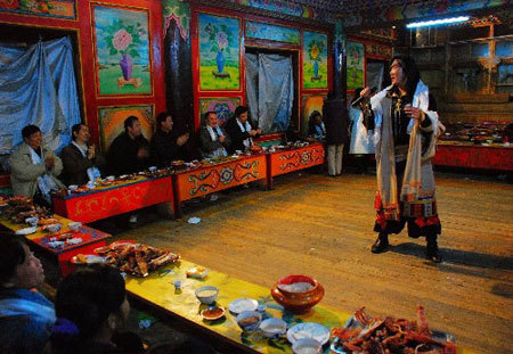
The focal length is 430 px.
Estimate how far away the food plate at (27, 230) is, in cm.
394.7
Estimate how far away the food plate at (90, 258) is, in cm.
325.6
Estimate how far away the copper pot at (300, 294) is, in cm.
248.3
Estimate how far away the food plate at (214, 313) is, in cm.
252.5
